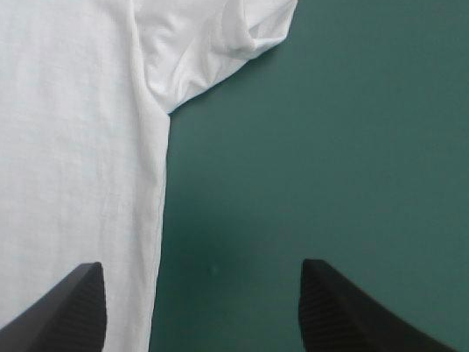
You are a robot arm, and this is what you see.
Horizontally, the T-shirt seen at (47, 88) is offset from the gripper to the left.
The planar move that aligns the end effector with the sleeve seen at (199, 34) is zero centimetres right and six centimetres up.
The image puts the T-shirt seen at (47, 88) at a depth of twenty-four centimetres.
